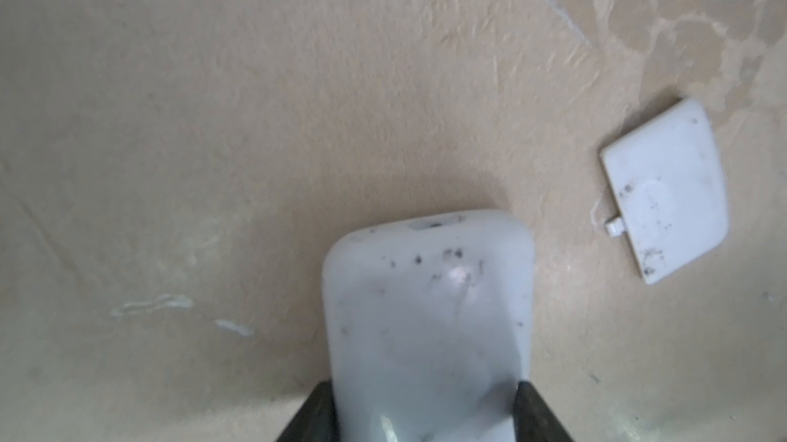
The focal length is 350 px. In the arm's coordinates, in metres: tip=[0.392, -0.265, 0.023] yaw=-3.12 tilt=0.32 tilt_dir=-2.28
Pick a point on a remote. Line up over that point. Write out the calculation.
Remote: at (425, 332)
Where the gripper would land: (421, 404)
Error right in the image ≈ 0.000 m
Error up in the image ≈ 0.024 m
Image right, in the arm's axes = (cos(yaw), sin(yaw)) = (cos(-3.12), sin(-3.12)) = (-1.000, -0.022)
Image up, in the arm's axes = (-sin(yaw), cos(yaw)) = (0.022, -1.000)
Move = error right × image right + error up × image up = 0.000 × (-1.000, -0.022) + 0.024 × (0.022, -1.000) = (0.001, -0.024) m
Goal = tip + move = (0.392, -0.265) + (0.001, -0.024) = (0.393, -0.289) m
Distance to move = √(0.001² + (-0.024)²) = 0.024 m
Lined up already (within 0.02 m)? 0.024 ≥ 0.02, so no
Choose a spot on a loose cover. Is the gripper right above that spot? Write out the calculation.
Loose cover: at (666, 196)
Where the gripper would land: (421, 404)
Error right in the image ≈ 0.079 m
Error up in the image ≈ 0.048 m
Image right, in the arm's axes = (cos(yaw), sin(yaw)) = (cos(-3.12), sin(-3.12)) = (-1.000, -0.022)
Image up, in the arm's axes = (-sin(yaw), cos(yaw)) = (0.022, -1.000)
Move = error right × image right + error up × image up = 0.079 × (-1.000, -0.022) + 0.048 × (0.022, -1.000) = (-0.078, -0.050) m
Goal = tip + move = (0.392, -0.265) + (-0.078, -0.050) = (0.314, -0.315) m
Distance to move = √((-0.078)² + (-0.050)²) = 0.093 m
Lined up (within 0.02 m)? 0.093 ≥ 0.02, so no
